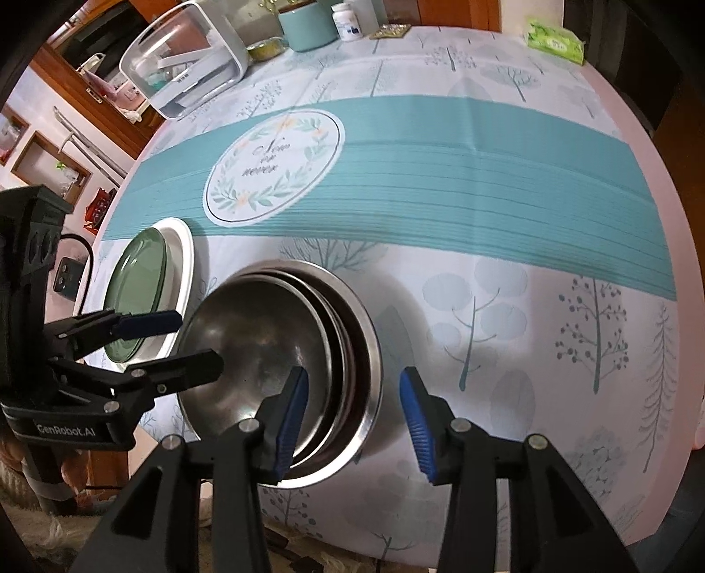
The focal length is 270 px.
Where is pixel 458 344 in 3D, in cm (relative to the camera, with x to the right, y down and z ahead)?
(7.4, 2.9, 18.0)

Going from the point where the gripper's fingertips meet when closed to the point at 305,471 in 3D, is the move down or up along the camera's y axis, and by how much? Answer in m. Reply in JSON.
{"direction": "down", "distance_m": 0.059}

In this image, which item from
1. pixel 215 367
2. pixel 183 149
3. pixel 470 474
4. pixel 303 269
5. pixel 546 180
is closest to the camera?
pixel 470 474

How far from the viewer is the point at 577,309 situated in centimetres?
15.9

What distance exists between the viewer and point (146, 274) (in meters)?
0.268

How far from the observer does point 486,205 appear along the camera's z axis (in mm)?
202

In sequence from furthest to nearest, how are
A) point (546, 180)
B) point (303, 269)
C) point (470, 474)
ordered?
1. point (546, 180)
2. point (303, 269)
3. point (470, 474)

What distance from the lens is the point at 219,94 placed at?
441mm

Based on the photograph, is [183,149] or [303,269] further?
[183,149]

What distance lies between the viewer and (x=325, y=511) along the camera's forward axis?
0.167 m

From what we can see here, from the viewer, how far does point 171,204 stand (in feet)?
1.089

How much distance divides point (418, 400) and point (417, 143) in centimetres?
25.3

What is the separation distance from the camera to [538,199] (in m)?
0.190

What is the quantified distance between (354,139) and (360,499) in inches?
13.66

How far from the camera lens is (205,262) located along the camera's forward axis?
268 mm

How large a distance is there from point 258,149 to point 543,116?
38.0 centimetres

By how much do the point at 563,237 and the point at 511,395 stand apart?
0.141 metres

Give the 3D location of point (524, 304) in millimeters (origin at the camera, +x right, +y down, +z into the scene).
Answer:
(128, 1, 173)

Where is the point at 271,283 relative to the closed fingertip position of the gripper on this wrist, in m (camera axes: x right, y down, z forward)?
(-0.047, -0.048, 0.016)

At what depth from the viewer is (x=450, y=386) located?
17.3 cm

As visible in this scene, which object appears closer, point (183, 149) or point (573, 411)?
point (573, 411)

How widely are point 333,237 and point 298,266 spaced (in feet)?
0.248

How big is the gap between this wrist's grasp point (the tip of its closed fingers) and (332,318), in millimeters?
32

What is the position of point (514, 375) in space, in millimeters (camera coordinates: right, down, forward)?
(115, 51, 163)

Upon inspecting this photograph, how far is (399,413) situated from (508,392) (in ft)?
0.262

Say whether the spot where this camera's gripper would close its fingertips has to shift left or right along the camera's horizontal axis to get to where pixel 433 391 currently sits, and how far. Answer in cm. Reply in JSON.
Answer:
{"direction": "right", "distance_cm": 5.5}

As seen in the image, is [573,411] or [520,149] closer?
[573,411]
